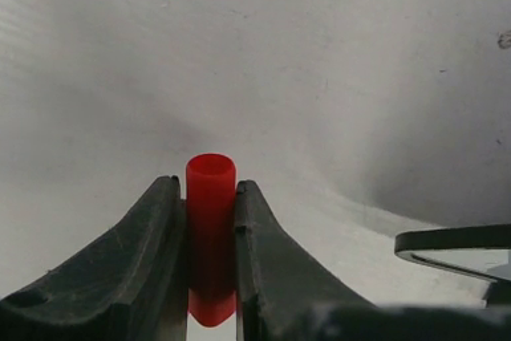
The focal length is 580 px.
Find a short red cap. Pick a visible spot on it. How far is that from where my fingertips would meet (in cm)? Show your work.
Where the fingertips would meet: at (209, 190), depth: about 14.9 cm
Short red cap: at (209, 175), depth: about 12.1 cm
Forward = object depth - fingertip depth = 12.1 - 14.9 = -2.8 cm
Right of the fingertips: about 0.1 cm
Down from the fingertips: about -0.6 cm
Distance = sqrt(forward^2 + right^2 + down^2) = sqrt((-2.8)^2 + 0.1^2 + (-0.6)^2) = 2.9 cm
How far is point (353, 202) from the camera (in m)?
0.203
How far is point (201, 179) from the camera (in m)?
0.121
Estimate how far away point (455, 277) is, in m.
0.231
